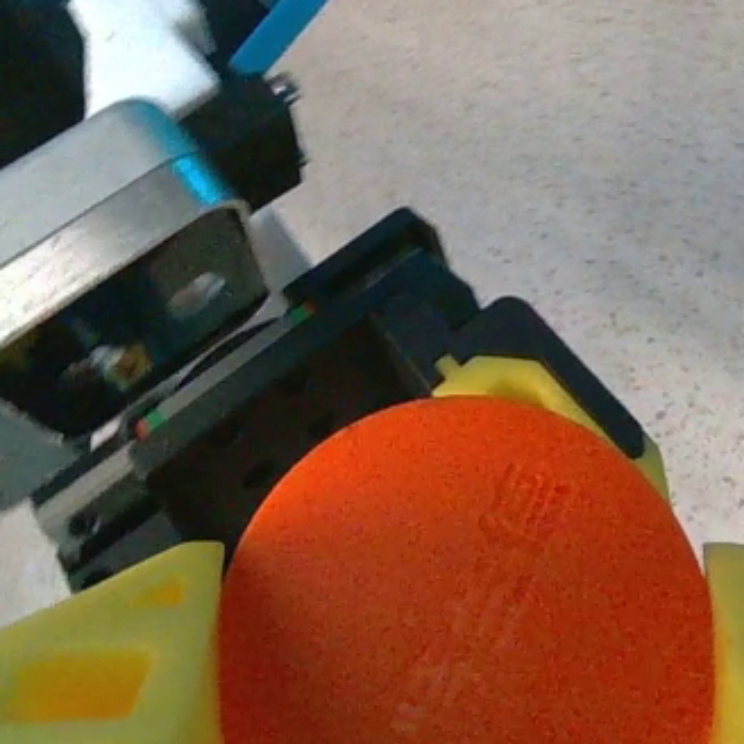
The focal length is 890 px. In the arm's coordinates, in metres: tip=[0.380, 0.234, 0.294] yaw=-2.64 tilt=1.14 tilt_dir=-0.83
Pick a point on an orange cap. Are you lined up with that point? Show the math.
Orange cap: pixel (466, 602)
Spot straight below the gripper: (470, 601)
Gap right in the picture ≈ 0.005 m
Gap up in the picture ≈ -0.004 m
Picture right, in the arm's axes = (cos(yaw), sin(yaw)) = (cos(-2.64), sin(-2.64)) = (-0.877, -0.481)
Picture up, in the arm's axes = (-sin(yaw), cos(yaw)) = (0.481, -0.877)
Move = gap right · picture right + gap up · picture up = 0.005 · (-0.877, -0.481) + (-0.004) · (0.481, -0.877) = (-0.006, 0.001) m
Goal = tip + move = (0.380, 0.234) + (-0.006, 0.001) = (0.374, 0.235) m
Distance to move = √((-0.006)² + 0.001²) = 0.006 m
Lined up (within 0.02 m)? 0.006 < 0.02, so yes
